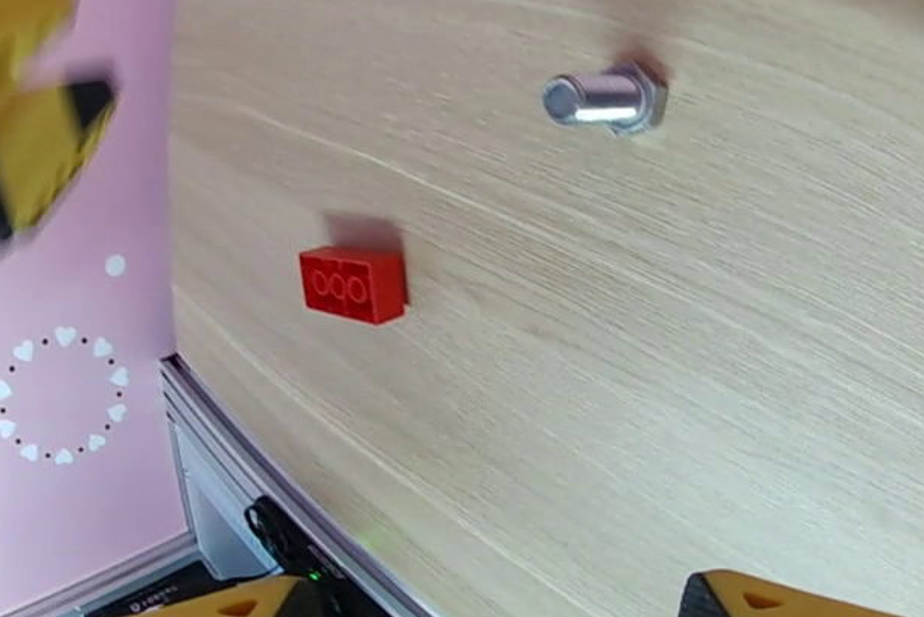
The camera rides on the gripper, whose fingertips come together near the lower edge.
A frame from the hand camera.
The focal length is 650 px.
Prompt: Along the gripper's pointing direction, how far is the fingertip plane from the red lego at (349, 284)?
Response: 22.7 cm

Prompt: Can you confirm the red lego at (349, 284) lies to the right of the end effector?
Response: No

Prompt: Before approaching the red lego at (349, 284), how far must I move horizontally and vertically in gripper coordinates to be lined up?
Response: Left: 7.4 cm, then down: 5.8 cm

